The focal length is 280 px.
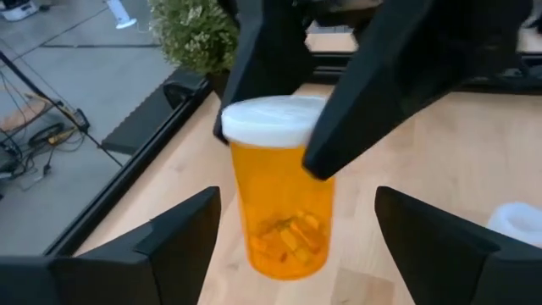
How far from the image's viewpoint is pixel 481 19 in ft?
0.267

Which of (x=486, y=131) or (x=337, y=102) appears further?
(x=486, y=131)

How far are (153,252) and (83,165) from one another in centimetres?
211.8

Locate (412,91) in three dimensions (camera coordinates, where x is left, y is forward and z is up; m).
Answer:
(-0.045, 0.088, 0.021)

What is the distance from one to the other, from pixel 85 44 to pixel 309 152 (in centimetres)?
445.2

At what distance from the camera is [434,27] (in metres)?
0.083

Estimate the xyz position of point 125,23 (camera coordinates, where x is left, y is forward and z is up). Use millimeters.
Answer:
(1945, 3584, 1743)

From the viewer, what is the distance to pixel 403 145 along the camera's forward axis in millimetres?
335

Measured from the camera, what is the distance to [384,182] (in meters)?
0.305

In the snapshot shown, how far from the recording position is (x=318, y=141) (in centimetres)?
7.9

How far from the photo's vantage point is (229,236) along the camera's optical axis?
30.0 centimetres

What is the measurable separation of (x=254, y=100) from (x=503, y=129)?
1.155 feet

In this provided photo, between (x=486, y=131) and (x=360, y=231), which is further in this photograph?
(x=486, y=131)

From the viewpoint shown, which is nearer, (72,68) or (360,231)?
(360,231)

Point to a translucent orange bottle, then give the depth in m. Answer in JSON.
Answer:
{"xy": [281, 199], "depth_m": 0.093}

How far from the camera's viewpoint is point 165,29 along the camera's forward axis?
327mm

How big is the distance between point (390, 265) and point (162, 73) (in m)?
2.669

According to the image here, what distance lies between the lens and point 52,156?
1940mm
